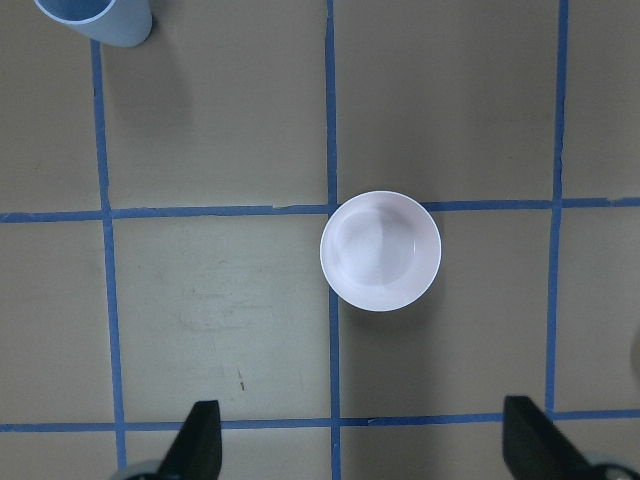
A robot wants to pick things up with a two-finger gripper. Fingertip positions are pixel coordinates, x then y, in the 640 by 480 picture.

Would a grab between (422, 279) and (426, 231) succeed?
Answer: No

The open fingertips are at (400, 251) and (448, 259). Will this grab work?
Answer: Yes

